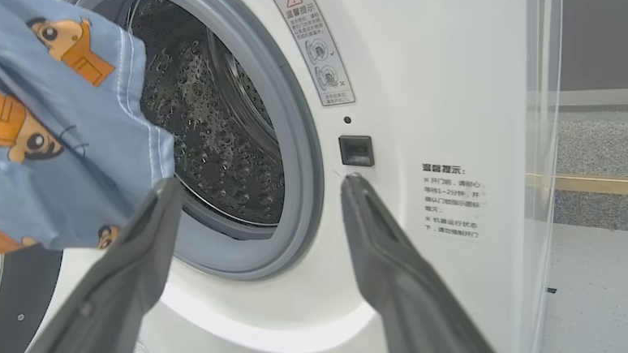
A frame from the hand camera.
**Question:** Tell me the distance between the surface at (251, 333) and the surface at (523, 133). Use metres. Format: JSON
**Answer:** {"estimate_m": 0.36}

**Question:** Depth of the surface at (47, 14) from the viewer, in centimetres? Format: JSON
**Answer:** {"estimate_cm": 17}

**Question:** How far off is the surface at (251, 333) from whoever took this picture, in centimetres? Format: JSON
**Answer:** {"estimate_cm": 46}

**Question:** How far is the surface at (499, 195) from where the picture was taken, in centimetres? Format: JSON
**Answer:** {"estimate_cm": 23}

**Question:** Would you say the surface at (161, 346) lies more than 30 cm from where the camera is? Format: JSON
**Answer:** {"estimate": true}

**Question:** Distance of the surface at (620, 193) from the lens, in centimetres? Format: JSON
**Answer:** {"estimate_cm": 82}

